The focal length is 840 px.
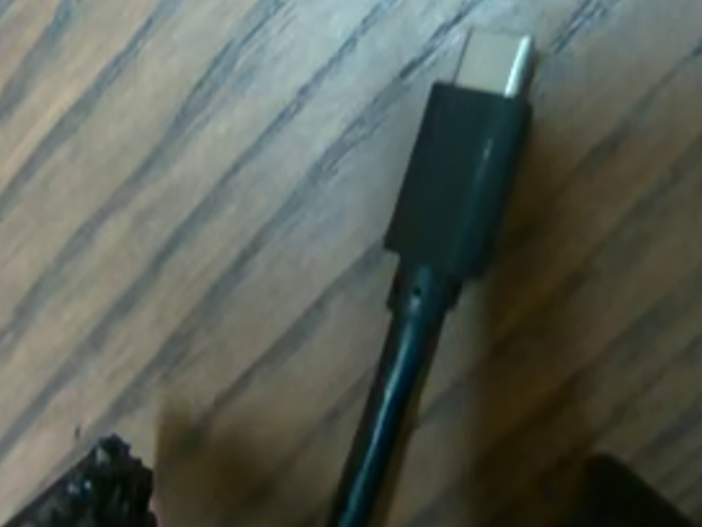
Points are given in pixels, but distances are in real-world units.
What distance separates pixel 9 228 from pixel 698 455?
0.306 feet

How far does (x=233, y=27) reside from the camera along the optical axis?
4.13 inches

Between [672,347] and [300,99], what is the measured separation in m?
0.054

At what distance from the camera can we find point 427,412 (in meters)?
0.106

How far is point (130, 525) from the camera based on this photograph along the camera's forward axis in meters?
0.087

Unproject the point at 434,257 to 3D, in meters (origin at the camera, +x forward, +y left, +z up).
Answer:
(0.095, -0.010, 0.001)

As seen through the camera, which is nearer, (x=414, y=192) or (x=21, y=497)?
(x=414, y=192)

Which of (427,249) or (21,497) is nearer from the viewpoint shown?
(427,249)

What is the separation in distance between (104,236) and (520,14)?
0.201 ft

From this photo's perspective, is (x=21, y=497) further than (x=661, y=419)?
Yes

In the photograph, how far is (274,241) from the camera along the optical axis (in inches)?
4.25

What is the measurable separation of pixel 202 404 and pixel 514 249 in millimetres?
46

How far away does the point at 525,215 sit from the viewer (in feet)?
0.329

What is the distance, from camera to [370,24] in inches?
3.98

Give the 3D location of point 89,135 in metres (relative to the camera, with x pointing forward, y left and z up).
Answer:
(0.111, 0.035, 0.017)

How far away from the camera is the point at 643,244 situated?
9.8 cm

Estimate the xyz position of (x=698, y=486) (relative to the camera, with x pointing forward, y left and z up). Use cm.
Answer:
(10.0, -4.1, -2.6)

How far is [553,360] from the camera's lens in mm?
102

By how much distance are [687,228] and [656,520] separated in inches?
1.39

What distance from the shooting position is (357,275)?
0.106 metres

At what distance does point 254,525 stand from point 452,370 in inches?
1.35
